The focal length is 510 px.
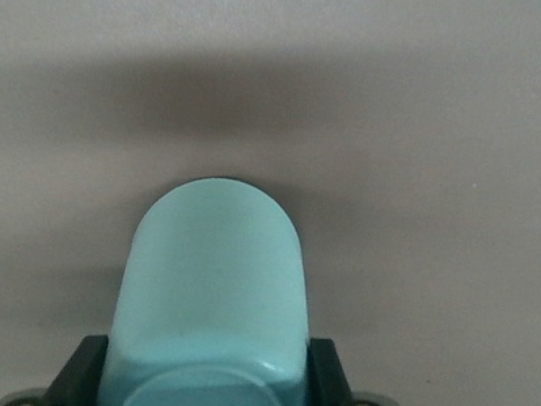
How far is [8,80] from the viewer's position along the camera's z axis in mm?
176

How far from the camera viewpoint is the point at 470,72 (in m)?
0.19

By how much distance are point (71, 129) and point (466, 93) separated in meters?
0.15

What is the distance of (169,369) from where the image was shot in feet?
0.40

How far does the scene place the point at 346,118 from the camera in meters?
0.19

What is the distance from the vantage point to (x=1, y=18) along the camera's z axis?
0.17 m

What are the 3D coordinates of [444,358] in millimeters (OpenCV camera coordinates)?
(77, 69, 233)

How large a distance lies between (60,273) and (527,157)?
0.628ft

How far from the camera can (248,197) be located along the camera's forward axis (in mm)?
187

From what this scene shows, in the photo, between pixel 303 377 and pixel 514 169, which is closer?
pixel 303 377

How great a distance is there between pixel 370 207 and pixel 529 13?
0.09 metres

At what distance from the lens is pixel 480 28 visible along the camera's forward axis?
18.2 cm

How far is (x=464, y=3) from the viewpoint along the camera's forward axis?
178mm

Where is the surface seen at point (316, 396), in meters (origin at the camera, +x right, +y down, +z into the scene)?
(0.012, 0.050, 0.135)

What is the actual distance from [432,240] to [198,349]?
0.400ft

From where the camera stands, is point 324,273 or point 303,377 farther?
point 324,273

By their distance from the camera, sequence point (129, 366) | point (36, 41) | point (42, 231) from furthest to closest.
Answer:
point (42, 231)
point (36, 41)
point (129, 366)
